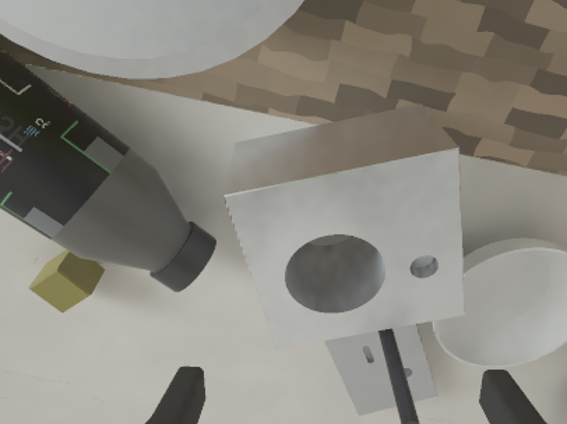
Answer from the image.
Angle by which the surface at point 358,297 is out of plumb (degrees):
1 degree
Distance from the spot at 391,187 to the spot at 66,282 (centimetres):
16.0 cm
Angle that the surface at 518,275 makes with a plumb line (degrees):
90 degrees
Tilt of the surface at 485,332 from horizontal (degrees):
39 degrees
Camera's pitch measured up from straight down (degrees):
32 degrees
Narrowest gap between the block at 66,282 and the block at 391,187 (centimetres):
8.6 cm
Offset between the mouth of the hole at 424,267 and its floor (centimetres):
0.7 cm
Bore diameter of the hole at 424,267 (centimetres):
1.2 cm
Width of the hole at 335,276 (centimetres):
4.1 cm
